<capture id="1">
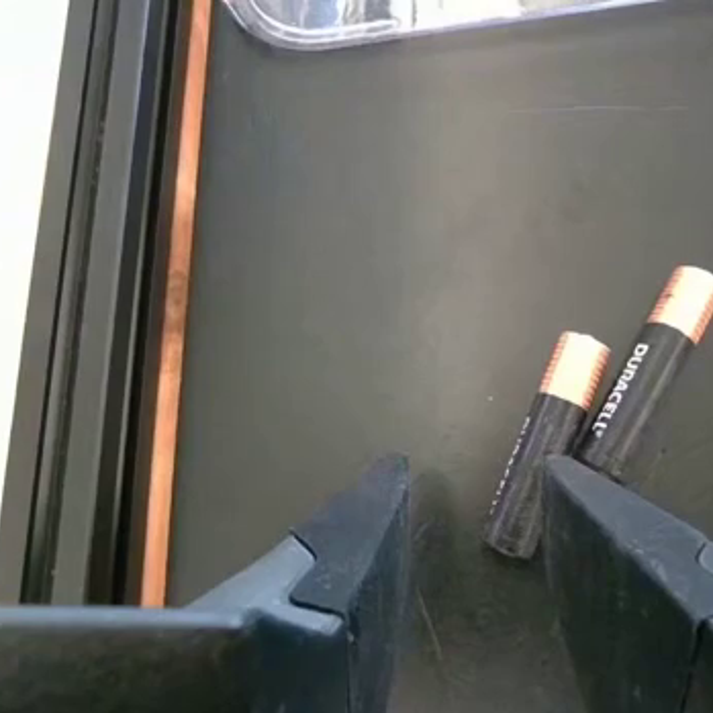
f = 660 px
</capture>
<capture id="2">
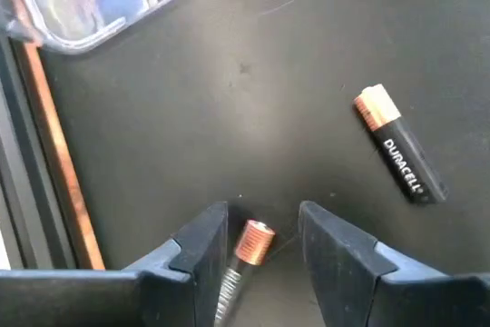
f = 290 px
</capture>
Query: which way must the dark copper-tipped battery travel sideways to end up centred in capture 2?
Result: left
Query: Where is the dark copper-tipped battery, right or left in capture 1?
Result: right
